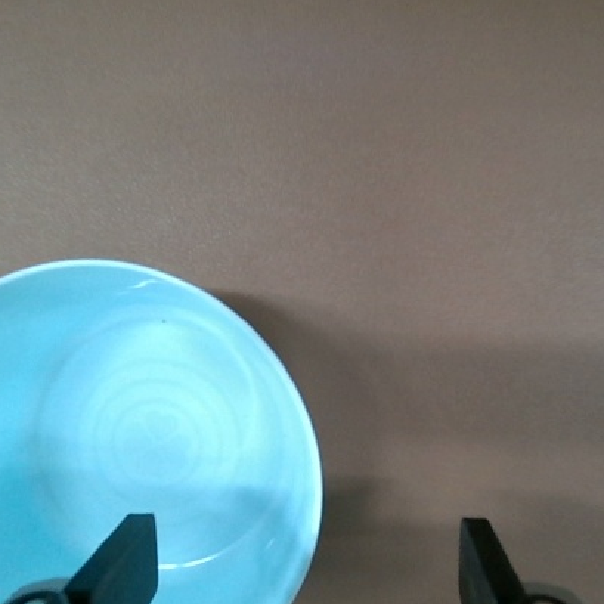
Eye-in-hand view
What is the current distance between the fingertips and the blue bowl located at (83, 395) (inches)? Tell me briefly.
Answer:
Estimated at 3.4 inches.
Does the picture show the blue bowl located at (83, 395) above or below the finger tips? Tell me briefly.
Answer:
In the picture, the blue bowl located at (83, 395) is above the finger tips.
